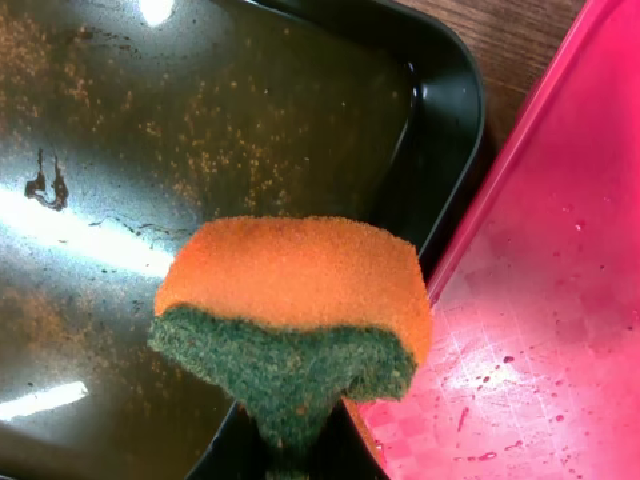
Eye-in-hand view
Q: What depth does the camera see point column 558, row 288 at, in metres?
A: Roughly 0.171 m.
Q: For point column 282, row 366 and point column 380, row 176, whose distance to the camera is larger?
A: Point column 380, row 176.
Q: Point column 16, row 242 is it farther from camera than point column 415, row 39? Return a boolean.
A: True
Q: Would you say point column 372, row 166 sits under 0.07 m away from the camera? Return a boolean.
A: False
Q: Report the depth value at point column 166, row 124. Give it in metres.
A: Roughly 0.143 m.
